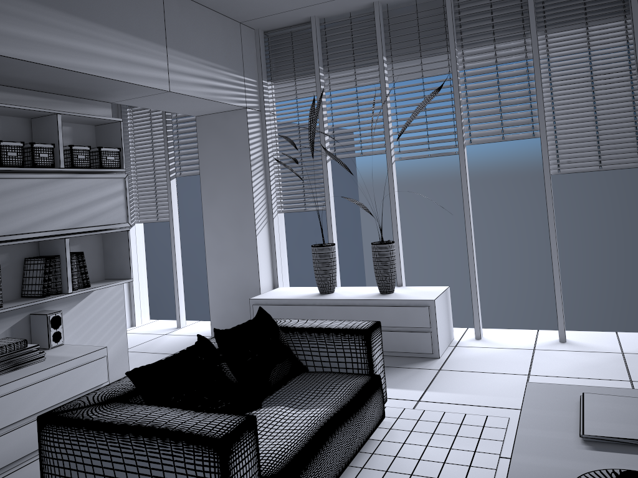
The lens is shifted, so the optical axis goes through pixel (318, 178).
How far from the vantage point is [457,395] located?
345 centimetres

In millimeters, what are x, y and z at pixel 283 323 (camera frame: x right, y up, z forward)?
(-217, -895, 3379)

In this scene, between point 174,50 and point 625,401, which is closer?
point 625,401

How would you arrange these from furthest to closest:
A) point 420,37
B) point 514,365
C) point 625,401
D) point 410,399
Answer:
point 420,37 > point 514,365 > point 410,399 > point 625,401

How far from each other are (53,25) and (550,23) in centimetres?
373

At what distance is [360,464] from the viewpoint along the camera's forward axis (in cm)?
266

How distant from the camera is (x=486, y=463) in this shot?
101 inches

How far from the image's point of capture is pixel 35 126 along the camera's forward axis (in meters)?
3.79

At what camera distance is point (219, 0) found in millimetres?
4694

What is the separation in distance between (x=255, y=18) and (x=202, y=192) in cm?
177

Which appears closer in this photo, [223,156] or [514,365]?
[514,365]

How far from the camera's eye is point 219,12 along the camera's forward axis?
16.4 ft

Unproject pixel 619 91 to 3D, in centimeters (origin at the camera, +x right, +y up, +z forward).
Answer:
(236, 68, 432)

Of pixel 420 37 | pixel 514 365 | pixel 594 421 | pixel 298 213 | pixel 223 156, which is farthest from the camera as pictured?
pixel 298 213

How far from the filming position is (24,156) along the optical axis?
11.6 ft

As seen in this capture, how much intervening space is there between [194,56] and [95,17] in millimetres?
1048

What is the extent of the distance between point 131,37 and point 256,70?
1.74 metres

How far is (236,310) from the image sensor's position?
535cm

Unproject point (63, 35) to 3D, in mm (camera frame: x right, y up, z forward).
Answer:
(-1582, 883, 3405)

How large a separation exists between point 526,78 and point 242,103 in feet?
8.36

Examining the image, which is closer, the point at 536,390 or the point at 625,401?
the point at 625,401

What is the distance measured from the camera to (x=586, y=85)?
4416mm

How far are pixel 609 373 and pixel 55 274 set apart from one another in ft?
12.2
